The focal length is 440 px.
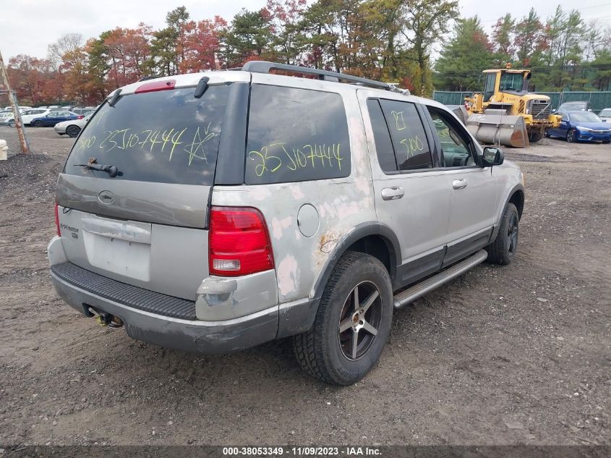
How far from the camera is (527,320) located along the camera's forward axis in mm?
3854

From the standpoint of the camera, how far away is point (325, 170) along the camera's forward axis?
2.68 metres

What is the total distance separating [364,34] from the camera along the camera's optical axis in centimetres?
3350

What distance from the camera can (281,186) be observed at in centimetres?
238

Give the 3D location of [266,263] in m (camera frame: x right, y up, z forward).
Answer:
(-0.20, -0.18, 2.29)

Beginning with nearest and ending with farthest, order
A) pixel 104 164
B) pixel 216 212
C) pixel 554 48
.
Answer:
pixel 216 212 → pixel 104 164 → pixel 554 48

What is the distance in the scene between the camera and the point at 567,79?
53.8 m

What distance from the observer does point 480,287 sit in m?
4.60

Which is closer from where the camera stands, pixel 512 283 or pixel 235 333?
pixel 235 333

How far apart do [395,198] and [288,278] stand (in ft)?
3.73

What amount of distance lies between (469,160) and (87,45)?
59.9 metres

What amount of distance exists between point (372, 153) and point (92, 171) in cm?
181

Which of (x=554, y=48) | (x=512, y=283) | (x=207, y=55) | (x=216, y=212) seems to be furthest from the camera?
(x=554, y=48)

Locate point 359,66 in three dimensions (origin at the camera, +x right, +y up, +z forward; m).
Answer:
(4.24, 12.66, 34.19)

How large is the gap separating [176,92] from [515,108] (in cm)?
2101

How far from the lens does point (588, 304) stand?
4.14m

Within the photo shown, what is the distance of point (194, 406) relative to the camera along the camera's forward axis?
272 centimetres

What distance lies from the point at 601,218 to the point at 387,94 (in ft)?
19.6

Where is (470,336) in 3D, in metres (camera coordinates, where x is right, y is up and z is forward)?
(1.35, -0.88, 3.58)

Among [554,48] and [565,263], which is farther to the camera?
[554,48]

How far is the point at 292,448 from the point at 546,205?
25.6 feet

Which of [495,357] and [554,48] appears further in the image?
[554,48]

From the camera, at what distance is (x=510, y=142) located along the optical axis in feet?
57.3
